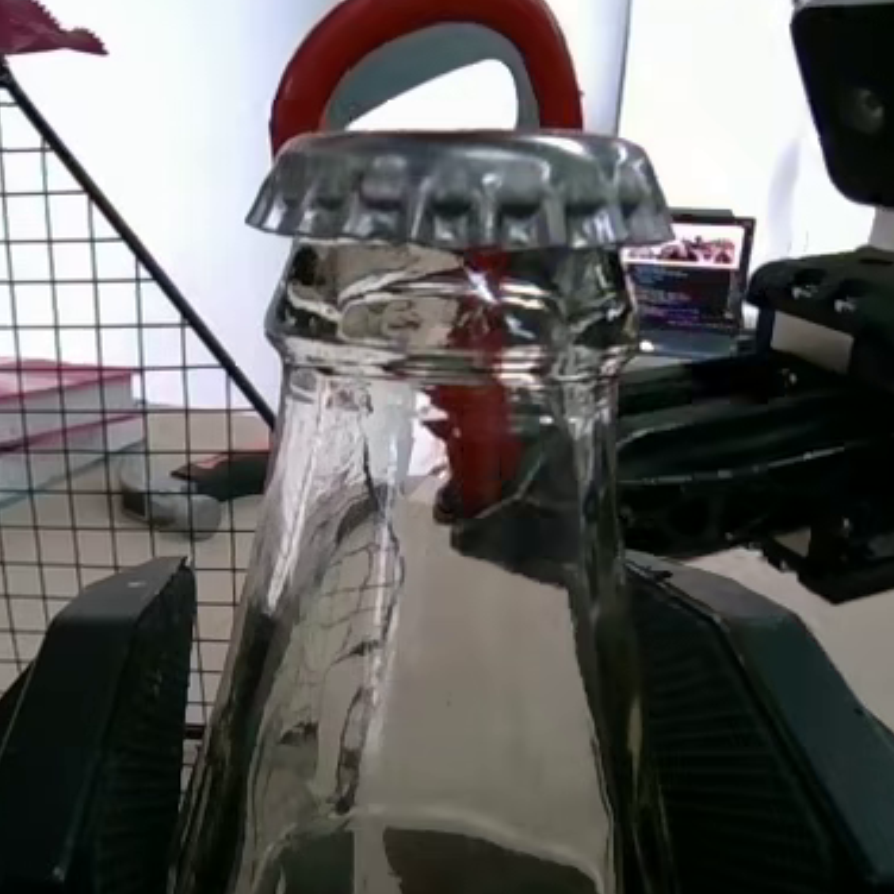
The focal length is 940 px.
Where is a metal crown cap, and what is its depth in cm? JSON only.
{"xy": [462, 186], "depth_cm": 6.8}
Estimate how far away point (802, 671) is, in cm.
7.0
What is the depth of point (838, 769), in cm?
6.2
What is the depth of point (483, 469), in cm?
7.5
